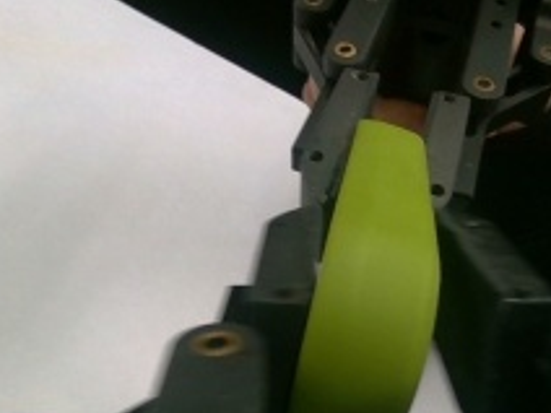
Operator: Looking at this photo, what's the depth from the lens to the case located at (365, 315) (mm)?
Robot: Close to 74 mm.
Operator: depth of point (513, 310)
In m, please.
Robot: 0.073 m.
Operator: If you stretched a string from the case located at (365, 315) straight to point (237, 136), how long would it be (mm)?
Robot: Just about 344 mm.
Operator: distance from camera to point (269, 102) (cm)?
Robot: Close to 46.8 cm.
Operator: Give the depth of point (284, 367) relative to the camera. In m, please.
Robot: Close to 0.079 m.
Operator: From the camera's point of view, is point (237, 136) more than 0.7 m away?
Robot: no
